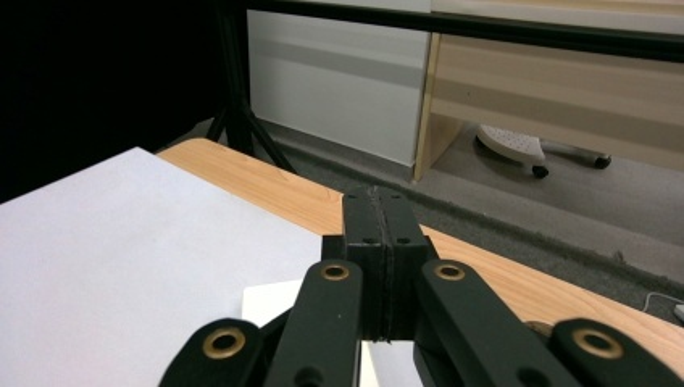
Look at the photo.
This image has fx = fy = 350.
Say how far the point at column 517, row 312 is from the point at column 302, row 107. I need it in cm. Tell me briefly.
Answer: Best guess: 152.9 cm.
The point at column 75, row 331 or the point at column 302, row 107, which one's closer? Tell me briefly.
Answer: Looks like the point at column 75, row 331.
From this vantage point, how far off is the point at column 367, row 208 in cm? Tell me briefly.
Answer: Roughly 9.5 cm.
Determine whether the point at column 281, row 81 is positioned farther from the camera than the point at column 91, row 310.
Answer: yep
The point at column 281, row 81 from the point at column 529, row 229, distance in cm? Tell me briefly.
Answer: Straight line: 126.4 cm.
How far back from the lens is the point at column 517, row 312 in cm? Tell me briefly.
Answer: 30.5 cm or so.
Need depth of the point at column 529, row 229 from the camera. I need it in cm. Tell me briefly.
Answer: Approximately 130.3 cm.
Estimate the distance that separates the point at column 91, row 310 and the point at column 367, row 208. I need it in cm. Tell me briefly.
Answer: My estimate is 30.1 cm.
